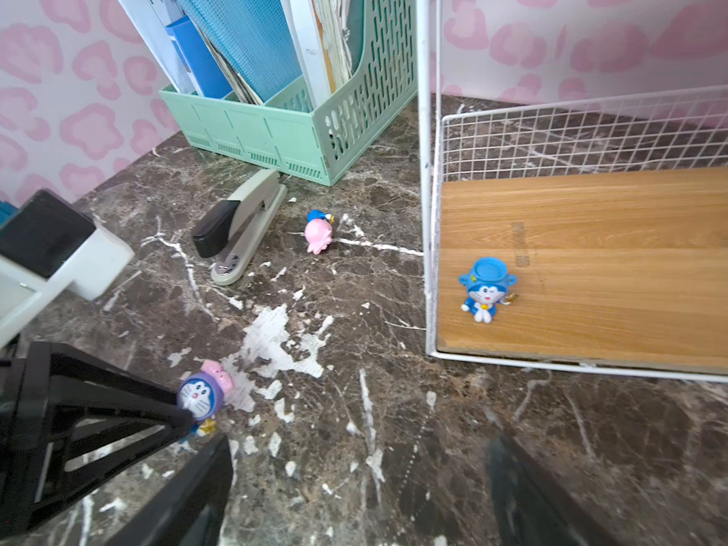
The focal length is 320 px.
camera-to-spot at pixel 480,326 distance:
25 cm
3D dist the spot at pixel 480,326 to the spot at pixel 140,345:
32 cm
depth at the spot at pixel 515,270:
27 cm
the spot at pixel 330,155 distance to camera:
39 cm
closest between the spot at pixel 369,275 and the spot at pixel 104,105:
the spot at pixel 369,275
